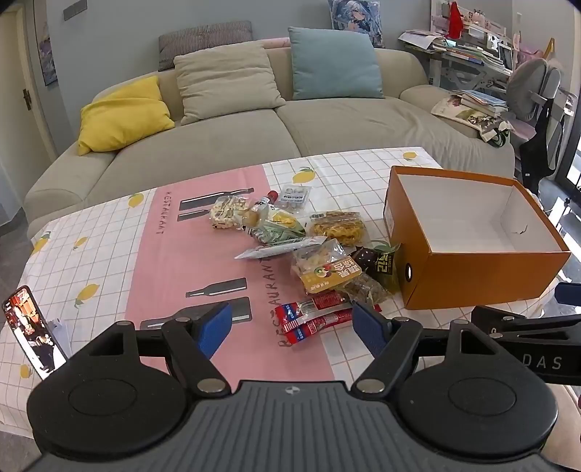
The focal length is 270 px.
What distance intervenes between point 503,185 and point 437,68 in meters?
1.369

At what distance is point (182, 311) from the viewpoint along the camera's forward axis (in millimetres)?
374

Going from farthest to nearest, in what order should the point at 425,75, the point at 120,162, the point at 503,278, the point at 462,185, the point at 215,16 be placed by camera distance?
the point at 425,75 → the point at 215,16 → the point at 120,162 → the point at 462,185 → the point at 503,278

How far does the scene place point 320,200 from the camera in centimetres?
55.8

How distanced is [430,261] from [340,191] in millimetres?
327

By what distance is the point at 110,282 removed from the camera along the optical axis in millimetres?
421

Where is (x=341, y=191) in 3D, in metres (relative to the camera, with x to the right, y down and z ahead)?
(0.108, -0.113, 0.578)

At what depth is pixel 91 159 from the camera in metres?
0.812

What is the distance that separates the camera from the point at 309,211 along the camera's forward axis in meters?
0.532

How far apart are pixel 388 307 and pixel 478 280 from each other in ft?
0.446

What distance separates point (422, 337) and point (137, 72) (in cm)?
167.8

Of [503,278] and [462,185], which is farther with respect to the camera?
[462,185]

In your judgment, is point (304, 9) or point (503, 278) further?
point (304, 9)

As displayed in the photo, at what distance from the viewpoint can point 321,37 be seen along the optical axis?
1033 millimetres

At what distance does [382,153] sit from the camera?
0.716 m

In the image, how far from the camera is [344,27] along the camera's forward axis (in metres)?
1.117

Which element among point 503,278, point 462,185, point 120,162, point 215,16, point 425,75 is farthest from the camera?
point 425,75

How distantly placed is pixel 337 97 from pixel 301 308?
1.114m

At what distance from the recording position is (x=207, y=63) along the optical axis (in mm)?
972

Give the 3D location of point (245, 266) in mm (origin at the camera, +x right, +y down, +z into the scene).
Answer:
(-75, 39, 436)

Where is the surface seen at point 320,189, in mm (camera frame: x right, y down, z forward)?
(63, -117, 586)

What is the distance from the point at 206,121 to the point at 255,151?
14.32 inches
